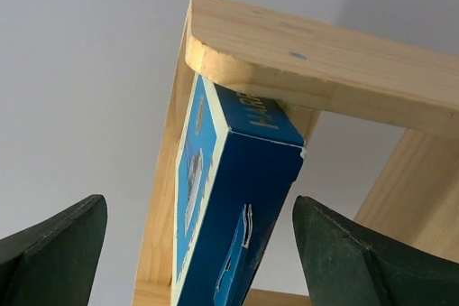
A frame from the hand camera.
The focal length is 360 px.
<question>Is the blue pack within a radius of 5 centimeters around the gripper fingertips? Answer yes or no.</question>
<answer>Yes.</answer>
